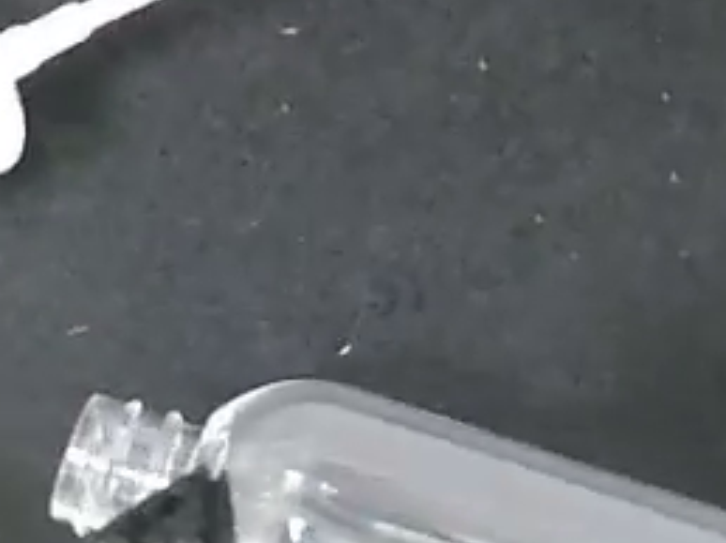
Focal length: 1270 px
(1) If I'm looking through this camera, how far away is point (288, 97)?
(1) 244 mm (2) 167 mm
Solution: 2
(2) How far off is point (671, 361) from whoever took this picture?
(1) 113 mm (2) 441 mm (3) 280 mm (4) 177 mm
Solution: 4
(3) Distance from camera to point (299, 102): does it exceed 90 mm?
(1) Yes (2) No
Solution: 1
